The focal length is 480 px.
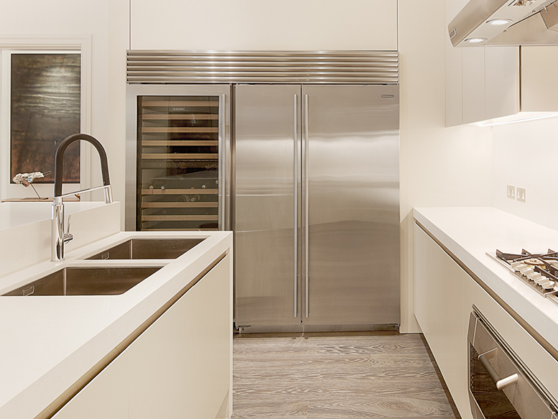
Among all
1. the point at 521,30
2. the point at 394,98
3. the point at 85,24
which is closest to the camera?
the point at 521,30

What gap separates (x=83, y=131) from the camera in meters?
3.93

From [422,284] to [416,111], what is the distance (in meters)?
1.17

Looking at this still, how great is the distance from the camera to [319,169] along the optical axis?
3170 mm

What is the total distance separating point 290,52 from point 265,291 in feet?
5.23

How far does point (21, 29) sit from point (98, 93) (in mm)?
781

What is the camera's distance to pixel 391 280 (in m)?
3.22

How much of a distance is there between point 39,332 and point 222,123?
2.26 m

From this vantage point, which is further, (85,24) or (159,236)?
(85,24)

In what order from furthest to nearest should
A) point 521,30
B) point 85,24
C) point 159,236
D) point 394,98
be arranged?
point 85,24, point 394,98, point 159,236, point 521,30

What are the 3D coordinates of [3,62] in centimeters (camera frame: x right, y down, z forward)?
(-221, -122, 424)

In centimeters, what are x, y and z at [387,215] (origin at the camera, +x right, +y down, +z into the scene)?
(74, 4, 318)

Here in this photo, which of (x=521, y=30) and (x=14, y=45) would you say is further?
(x=14, y=45)

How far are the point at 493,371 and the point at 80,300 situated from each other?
3.97ft

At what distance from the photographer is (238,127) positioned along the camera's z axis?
10.5 ft

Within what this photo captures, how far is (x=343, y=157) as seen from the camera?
10.4 ft

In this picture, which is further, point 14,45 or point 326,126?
point 14,45

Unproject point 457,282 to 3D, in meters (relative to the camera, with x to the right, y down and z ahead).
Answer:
(0.76, 0.31, 1.98)

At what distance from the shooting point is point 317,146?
3.15 metres

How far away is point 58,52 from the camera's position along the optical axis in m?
4.16

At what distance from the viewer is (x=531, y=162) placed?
8.04 ft

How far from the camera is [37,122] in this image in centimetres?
458

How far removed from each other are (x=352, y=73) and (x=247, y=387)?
6.53 feet
